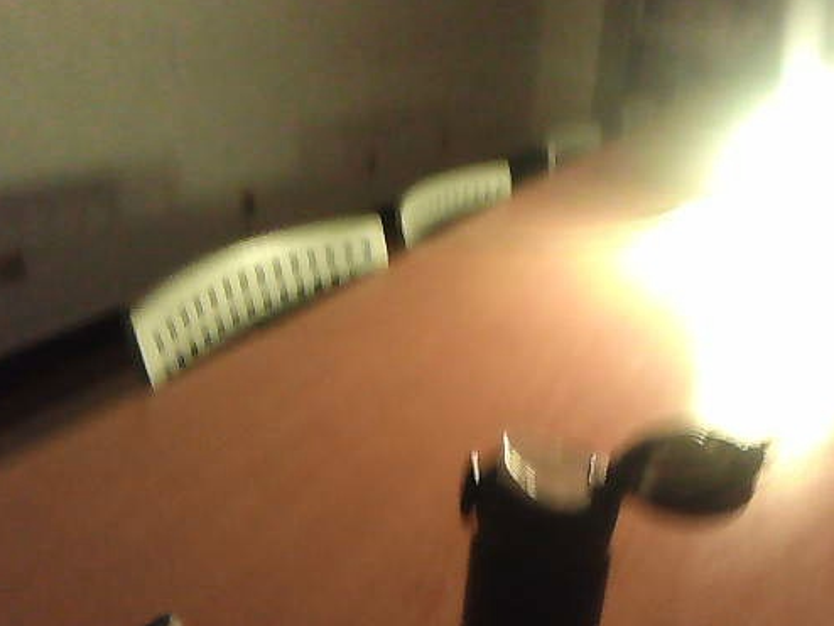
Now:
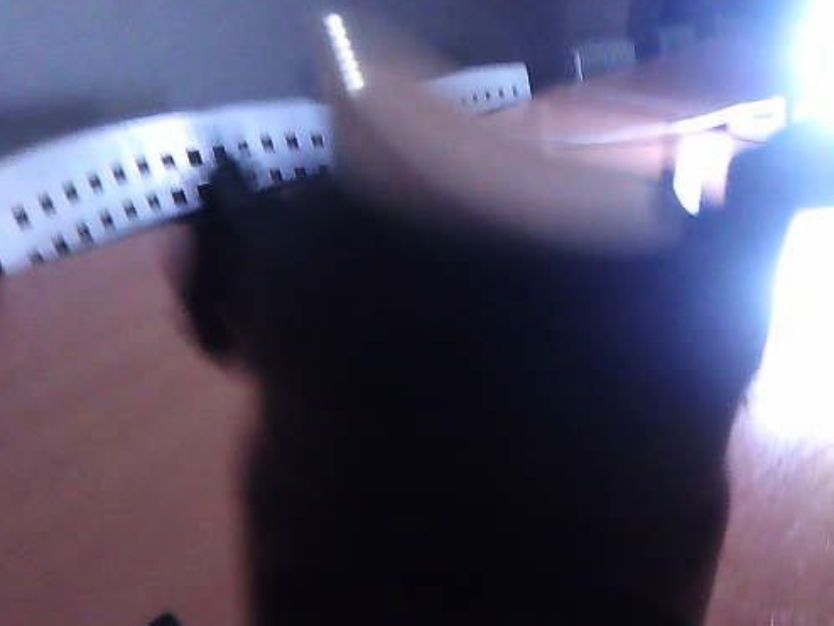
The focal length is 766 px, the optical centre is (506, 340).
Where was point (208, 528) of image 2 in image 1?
[357, 572]
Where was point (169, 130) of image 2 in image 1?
[246, 259]
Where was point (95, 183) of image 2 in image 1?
[199, 308]
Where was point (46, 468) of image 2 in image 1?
[244, 537]
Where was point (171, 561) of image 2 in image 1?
[341, 592]
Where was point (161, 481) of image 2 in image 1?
[319, 543]
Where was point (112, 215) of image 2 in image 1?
[210, 331]
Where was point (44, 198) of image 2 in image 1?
[171, 326]
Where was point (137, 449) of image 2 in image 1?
[296, 522]
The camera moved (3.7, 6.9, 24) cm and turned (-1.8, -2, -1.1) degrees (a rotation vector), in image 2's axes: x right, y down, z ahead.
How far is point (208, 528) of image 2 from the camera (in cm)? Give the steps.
In image 1: (357, 572)
Lens distortion: small
With the camera's turn undone = (357, 572) rotated by (1.8, 2, 1.1) degrees = (382, 542)
Shift in x = 382 - 208 = 174 px
Pixels from centre = 382 - 506 = -124 px
Depth = (focal length * move right - pixels from centre * move ahead) / shift = (766 * 3.7 - (-124) * 24) / 174 = (2834.2 - (-2976)) / 174 = 5810.2 / 174 = 33.4 cm
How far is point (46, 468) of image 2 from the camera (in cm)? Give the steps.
In image 1: (244, 537)
Lens distortion: small
With the camera's turn undone = (244, 537) rotated by (1.8, 2, 1.1) degrees = (272, 505)
Shift in x = 272 - 46 = 226 px
Pixels from centre = 272 - 506 = -234 px
Depth = (focal length * move right - pixels from centre * move ahead) / shift = (766 * 3.7 - (-234) * 24) / 226 = (2834.2 - (-5616)) / 226 = 8450.2 / 226 = 37.4 cm
